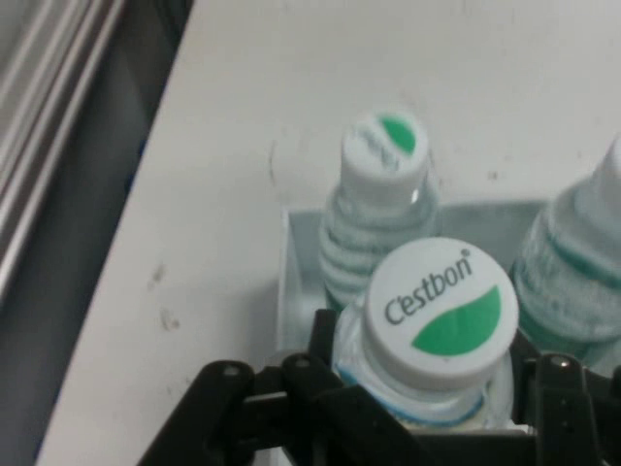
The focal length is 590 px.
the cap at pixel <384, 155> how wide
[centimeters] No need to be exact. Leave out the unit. 3
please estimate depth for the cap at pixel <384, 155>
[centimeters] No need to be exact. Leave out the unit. 23
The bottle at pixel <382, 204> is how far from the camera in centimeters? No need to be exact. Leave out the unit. 25
